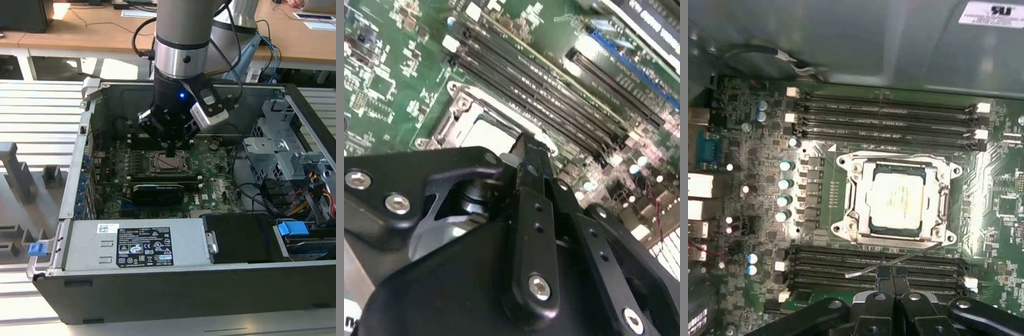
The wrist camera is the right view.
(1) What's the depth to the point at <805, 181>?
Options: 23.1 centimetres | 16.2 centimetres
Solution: 23.1 centimetres
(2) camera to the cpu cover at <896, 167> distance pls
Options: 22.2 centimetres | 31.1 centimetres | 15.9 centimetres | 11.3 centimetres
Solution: 22.2 centimetres
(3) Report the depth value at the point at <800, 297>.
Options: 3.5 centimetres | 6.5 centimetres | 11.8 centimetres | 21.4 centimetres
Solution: 21.4 centimetres
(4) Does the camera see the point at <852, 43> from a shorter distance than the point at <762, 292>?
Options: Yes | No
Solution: Yes
